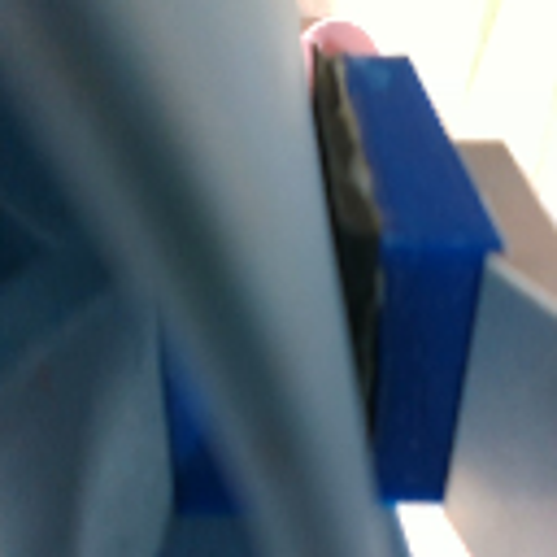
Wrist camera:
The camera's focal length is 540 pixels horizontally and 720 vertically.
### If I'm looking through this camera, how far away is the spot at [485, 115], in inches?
Roughly 17.7 inches.

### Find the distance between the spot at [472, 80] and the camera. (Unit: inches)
Estimated at 17.4 inches.

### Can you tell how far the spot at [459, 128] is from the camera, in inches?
I'd estimate 17.7 inches.

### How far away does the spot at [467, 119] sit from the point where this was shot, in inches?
Somewhere near 17.6 inches.

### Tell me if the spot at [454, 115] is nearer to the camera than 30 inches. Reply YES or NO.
YES

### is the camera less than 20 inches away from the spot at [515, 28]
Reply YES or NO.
YES

